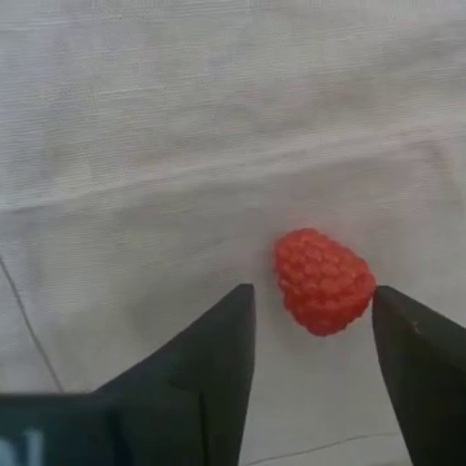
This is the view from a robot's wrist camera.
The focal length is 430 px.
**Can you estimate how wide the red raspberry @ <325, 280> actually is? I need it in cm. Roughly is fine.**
The red raspberry @ <325, 280>: about 2 centimeters.

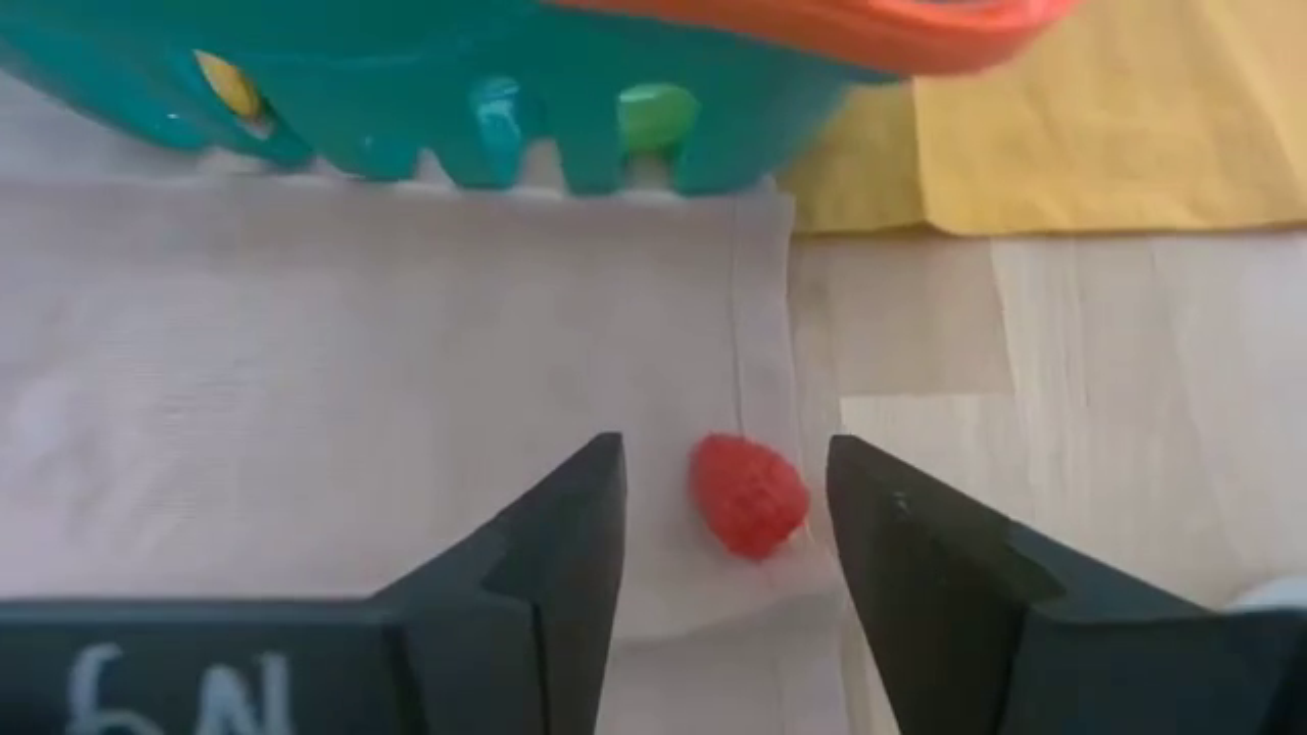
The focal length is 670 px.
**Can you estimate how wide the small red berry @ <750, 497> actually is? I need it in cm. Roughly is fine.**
The small red berry @ <750, 497>: about 3 centimeters.

